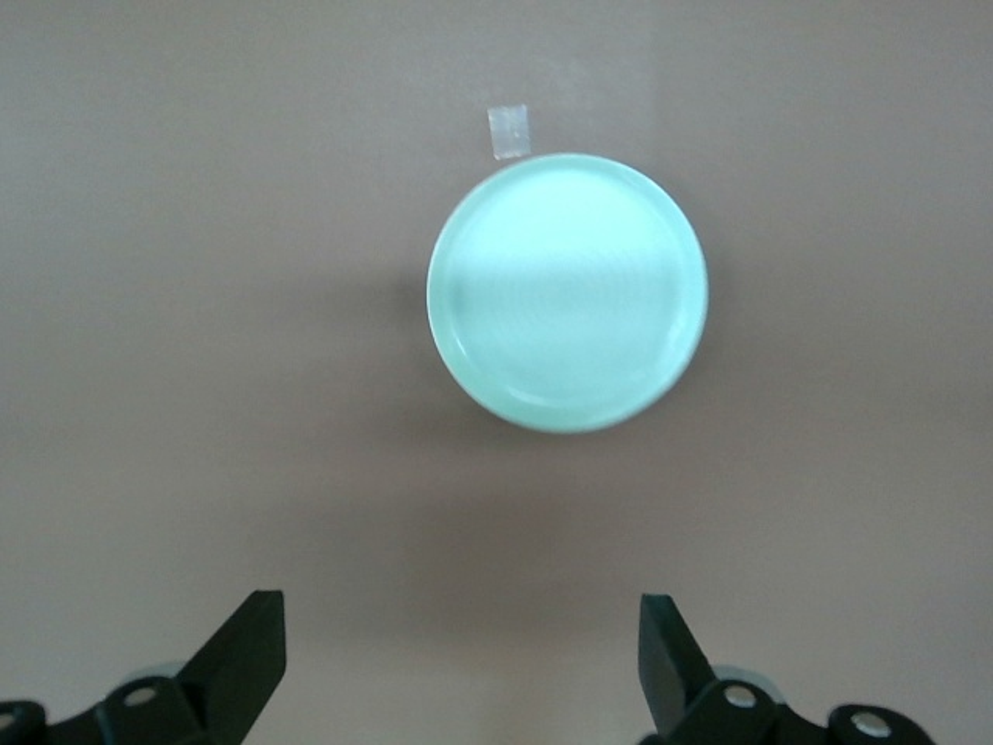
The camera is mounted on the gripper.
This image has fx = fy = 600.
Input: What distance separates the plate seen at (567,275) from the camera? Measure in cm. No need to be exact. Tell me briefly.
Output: Somewhere near 41 cm.
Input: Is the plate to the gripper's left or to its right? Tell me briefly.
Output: Right.
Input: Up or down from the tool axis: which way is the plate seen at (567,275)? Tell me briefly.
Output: It's up in the gripper's frame.
